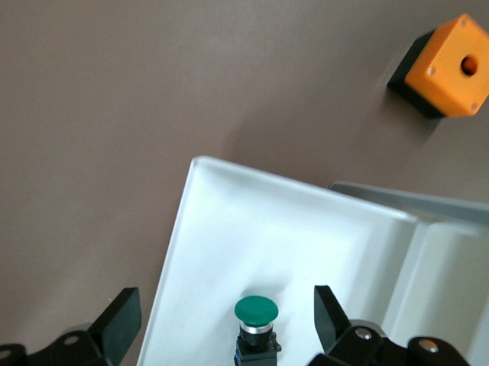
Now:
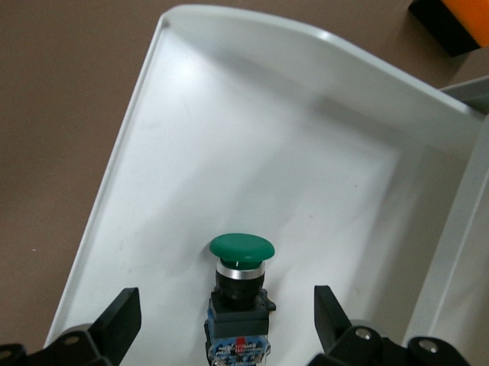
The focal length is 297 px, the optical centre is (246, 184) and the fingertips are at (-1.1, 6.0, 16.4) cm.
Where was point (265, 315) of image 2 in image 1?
[274, 354]
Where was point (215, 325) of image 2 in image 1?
[241, 362]
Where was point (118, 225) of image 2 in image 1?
[173, 296]
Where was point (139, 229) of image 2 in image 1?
[187, 298]
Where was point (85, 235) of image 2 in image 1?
[154, 305]
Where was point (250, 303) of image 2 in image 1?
[264, 346]
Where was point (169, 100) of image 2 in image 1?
[203, 215]
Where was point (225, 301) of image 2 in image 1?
[247, 346]
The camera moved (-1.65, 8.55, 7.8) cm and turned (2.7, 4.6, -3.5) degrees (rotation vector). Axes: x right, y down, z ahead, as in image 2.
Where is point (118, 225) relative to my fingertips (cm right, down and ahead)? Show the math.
Match in image 1: (173, 296)
Lens distortion: small
Corrected for the turn = (173, 296) rotated by (-2.7, -4.6, 3.5) degrees = (138, 310)
Shift in y = 310 − 225 = 85 px
Pixels from centre = 310 − 184 = 126 px
Depth = (focal length × move down − pixels from centre × move ahead) ÷ shift = (297 × 8.55 − 126 × 7.8) ÷ 85 = (2539.35 − 982.8) ÷ 85 = 1556.55 ÷ 85 = 18.3 cm
Right of the camera = (x − centre x) × depth ÷ focal length = (118 − 246) × 18.3 ÷ 297 = -7.9 cm
Down from the camera = (y − centre y) × depth ÷ focal length = (225 − 184) × 18.3 ÷ 297 = 2.5 cm
From the fingertips = (right, down, depth) − fingertips = (-7.9, 2.5, 18.3) − (-1.1, 6.0, 16.4) = (-6.8, -3.5, 1.9) cm
Is that point where the fingertips would close? no
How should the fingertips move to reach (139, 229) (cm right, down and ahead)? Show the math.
Match in image 1: (187, 298)
Lens distortion: small
Corrected for the turn = (187, 298) rotated by (-2.7, -4.6, 3.5) degrees = (153, 312)
Shift in y = 312 − 229 = 83 px
Pixels from centre = 312 − 184 = 128 px
Depth = (focal length × move down − pixels from centre × move ahead) ÷ shift = (297 × 8.55 − 128 × 7.8) ÷ 83 = (2539.35 − 998.4) ÷ 83 = 1540.95 ÷ 83 = 18.6 cm
Right of the camera = (x − centre x) × depth ÷ focal length = (139 − 246) × 18.6 ÷ 297 = -6.7 cm
Down from the camera = (y − centre y) × depth ÷ focal length = (229 − 184) × 18.6 ÷ 297 = 2.8 cm
From the fingertips = (right, down, depth) − fingertips = (-6.7, 2.8, 18.6) − (-1.1, 6.0, 16.4) = (-5.6, -3.2, 2.2) cm
Is that point where the fingertips would close? no
